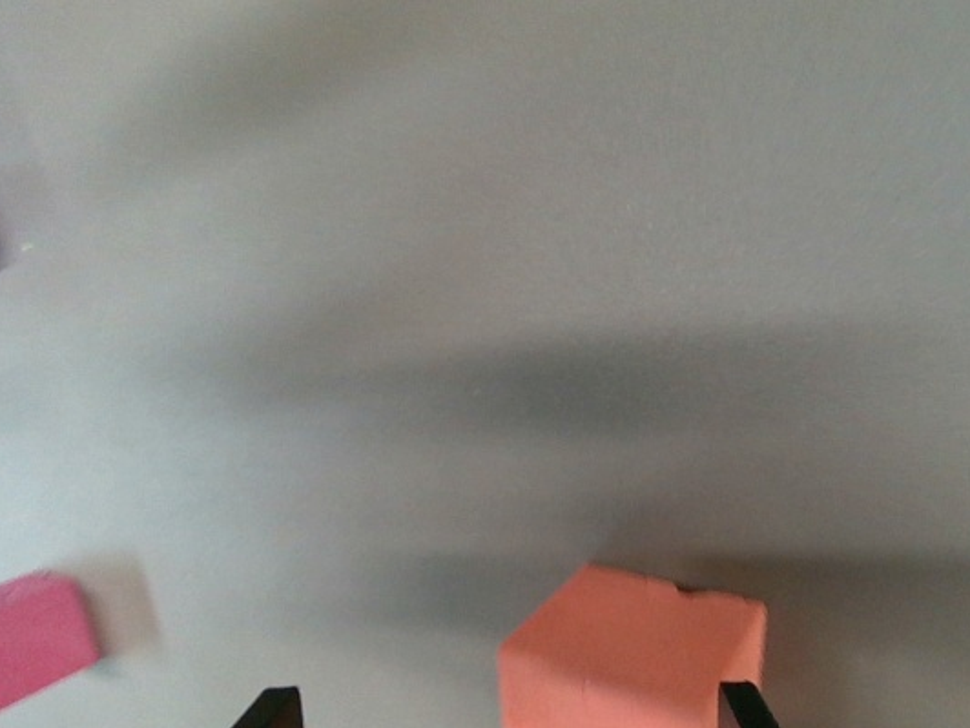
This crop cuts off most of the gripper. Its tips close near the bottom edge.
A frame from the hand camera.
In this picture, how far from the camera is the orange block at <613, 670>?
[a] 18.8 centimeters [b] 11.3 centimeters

[a]

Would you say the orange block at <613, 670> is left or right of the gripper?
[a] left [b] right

[b]

